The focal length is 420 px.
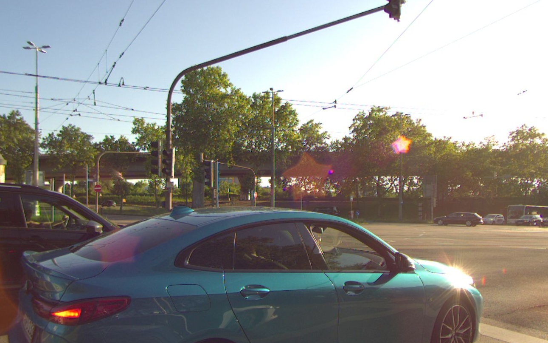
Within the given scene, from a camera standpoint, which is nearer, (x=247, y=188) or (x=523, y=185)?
(x=247, y=188)

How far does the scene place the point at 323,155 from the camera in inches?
3205

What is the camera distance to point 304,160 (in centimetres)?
8074

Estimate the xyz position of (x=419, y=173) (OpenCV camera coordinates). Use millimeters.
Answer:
(22929, 357, 69067)

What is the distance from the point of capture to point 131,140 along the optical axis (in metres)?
56.9

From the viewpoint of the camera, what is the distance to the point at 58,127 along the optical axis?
71.4m

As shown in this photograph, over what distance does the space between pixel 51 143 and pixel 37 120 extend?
141ft

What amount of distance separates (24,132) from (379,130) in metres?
61.1

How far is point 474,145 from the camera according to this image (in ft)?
251

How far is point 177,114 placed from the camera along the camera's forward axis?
164 ft

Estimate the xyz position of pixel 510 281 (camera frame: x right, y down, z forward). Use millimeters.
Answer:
(4671, 2112, 8643)

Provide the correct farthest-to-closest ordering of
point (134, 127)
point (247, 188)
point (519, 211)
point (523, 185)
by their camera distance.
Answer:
1. point (523, 185)
2. point (519, 211)
3. point (247, 188)
4. point (134, 127)

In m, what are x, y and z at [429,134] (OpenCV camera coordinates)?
(25.69, -5.69, 73.06)

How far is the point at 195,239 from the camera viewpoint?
257cm

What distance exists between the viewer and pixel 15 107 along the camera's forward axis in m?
66.1

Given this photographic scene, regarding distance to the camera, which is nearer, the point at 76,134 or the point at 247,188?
the point at 247,188

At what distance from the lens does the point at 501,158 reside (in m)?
84.5

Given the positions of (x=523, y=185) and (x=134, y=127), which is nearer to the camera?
(x=134, y=127)

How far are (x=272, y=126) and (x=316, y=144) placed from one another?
25836mm

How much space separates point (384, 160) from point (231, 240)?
68695 mm

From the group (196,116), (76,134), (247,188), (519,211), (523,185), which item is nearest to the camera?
(196,116)

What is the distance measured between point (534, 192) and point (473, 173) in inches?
713

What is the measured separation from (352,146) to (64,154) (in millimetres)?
51069
